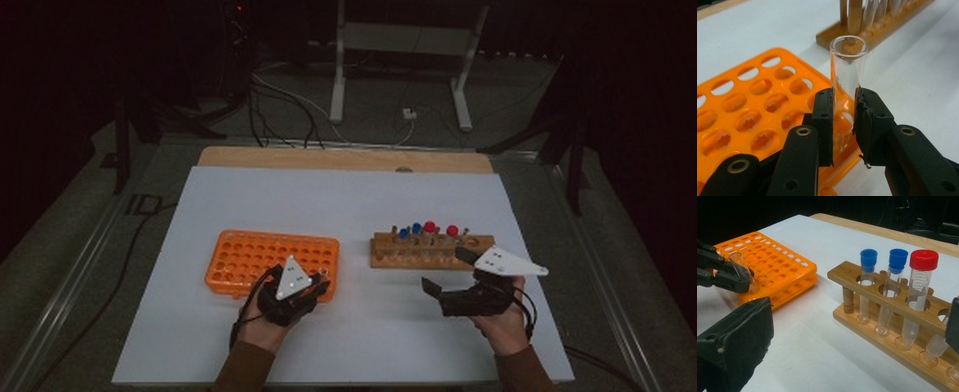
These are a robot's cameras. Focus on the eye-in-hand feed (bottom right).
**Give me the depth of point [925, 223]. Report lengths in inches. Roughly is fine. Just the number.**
75

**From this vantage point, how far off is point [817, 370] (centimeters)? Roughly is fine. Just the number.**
21

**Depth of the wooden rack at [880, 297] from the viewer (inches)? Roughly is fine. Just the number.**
7

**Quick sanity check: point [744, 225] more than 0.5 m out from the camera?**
Yep.

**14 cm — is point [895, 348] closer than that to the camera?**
Nope.

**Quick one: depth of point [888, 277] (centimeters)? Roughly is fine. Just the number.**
17

